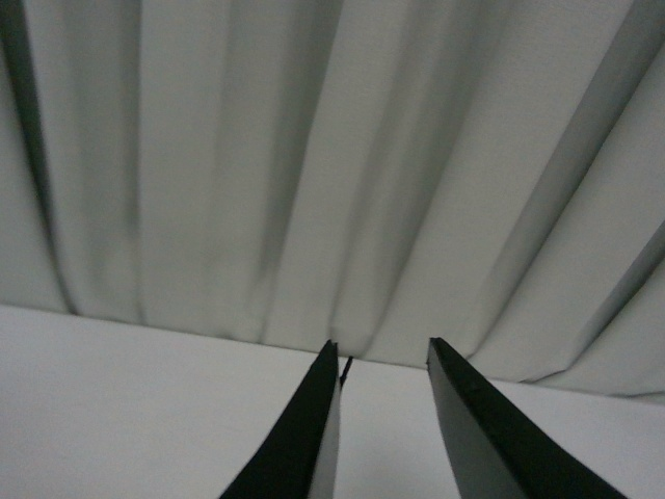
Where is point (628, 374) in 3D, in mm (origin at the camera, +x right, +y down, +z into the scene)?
(367, 150, 509)

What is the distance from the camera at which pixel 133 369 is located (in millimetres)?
422

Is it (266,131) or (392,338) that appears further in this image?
(392,338)

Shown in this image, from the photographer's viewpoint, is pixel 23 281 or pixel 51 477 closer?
pixel 51 477

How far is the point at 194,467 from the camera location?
361 mm

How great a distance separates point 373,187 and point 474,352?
25.4cm

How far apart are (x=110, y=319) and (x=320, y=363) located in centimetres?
45.6

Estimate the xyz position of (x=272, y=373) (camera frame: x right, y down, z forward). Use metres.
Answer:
(-0.067, 0.134, 0.464)

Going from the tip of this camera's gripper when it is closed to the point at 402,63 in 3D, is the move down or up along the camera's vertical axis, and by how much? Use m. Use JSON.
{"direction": "up", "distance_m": 0.162}

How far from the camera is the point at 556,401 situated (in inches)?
21.61

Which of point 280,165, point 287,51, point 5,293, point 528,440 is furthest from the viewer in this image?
point 5,293

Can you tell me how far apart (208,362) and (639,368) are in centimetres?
51.2

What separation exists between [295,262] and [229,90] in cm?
16.7

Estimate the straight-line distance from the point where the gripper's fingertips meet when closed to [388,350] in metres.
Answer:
0.411

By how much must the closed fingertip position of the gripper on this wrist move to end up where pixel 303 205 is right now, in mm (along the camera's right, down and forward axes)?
(-33, -66, 264)

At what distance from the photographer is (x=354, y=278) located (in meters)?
0.430

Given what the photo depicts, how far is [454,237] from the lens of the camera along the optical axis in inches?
14.81

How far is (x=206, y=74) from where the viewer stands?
301mm

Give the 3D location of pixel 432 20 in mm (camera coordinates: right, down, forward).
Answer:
(69, -162, 284)

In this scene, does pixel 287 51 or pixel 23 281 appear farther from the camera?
pixel 23 281

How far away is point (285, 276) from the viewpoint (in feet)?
1.374

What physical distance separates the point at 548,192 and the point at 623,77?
10.4cm

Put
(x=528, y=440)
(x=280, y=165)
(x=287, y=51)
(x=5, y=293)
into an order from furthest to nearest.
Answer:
(x=5, y=293)
(x=280, y=165)
(x=287, y=51)
(x=528, y=440)

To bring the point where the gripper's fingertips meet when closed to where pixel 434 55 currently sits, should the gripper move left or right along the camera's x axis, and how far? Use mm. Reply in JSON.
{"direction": "right", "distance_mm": 67}

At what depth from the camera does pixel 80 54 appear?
1.012 feet

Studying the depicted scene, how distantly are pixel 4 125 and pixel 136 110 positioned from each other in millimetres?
112

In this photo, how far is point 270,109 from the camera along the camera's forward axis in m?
0.329
